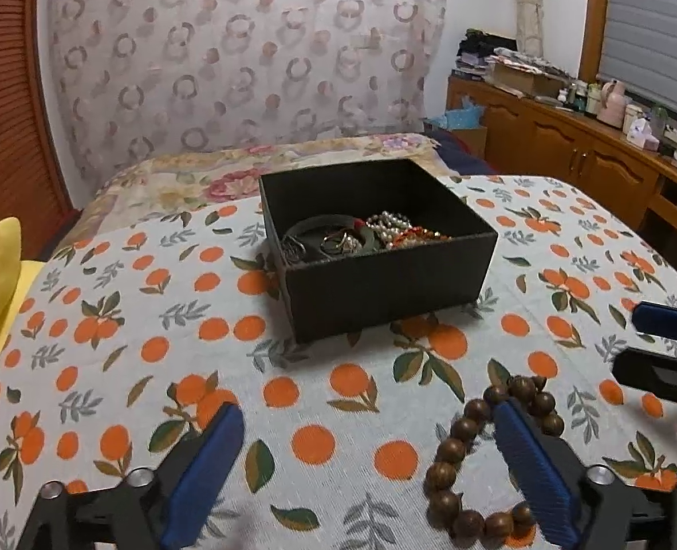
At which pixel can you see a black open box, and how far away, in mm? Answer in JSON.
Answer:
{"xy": [389, 281], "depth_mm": 193}

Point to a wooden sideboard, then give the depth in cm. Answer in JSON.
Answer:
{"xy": [629, 166], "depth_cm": 96.8}

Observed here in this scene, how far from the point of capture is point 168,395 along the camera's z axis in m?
0.176

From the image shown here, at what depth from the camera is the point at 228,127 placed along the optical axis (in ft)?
6.148

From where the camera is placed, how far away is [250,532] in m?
0.120

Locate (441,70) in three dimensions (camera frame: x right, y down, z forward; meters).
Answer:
(0.634, -1.365, 1.964)

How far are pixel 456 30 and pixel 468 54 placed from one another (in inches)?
8.05

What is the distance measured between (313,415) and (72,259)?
0.307m

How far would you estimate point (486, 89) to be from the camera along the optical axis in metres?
1.694

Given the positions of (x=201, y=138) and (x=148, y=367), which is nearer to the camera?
(x=148, y=367)

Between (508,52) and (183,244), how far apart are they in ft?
6.329

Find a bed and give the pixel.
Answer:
(268, 166)

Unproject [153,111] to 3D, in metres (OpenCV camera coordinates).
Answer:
(-1.072, -0.953, 1.663)

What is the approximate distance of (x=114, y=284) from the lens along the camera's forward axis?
0.255 meters

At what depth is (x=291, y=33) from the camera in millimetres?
1638

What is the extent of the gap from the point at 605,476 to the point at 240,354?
0.189 m

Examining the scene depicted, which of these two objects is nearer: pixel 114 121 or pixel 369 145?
pixel 369 145

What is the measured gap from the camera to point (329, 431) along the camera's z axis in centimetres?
16.1

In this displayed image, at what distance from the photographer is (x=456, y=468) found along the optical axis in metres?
0.140

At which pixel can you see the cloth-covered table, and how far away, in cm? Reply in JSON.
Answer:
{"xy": [314, 447], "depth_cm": 15.5}

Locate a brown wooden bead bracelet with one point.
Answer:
(477,455)
